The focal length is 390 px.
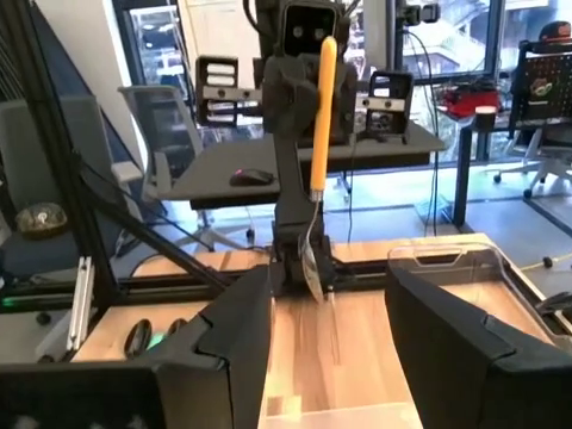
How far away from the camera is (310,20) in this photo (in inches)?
12.70

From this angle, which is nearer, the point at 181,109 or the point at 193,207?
the point at 193,207

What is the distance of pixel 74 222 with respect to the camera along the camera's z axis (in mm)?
658

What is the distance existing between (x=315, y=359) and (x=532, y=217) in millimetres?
2803

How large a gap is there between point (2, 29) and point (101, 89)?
9.548ft

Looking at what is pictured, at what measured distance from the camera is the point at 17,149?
5.917 ft

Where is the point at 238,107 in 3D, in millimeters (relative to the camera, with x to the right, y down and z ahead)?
(-39, -89, 325)

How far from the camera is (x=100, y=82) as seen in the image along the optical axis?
10.263 ft

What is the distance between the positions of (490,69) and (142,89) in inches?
111.80

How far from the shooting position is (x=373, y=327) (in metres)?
0.607

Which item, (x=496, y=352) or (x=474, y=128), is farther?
(x=474, y=128)

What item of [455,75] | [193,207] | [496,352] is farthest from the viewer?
[455,75]

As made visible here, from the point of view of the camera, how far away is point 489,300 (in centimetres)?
63.3

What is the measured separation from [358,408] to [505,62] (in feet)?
11.854

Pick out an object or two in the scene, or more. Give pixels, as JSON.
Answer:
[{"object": "spoon", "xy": [318, 143]}]

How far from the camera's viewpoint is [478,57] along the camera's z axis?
324.7 centimetres

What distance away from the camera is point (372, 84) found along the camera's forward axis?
0.335 meters

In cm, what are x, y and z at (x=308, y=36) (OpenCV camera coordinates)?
(1.9, -15.3, 32.9)
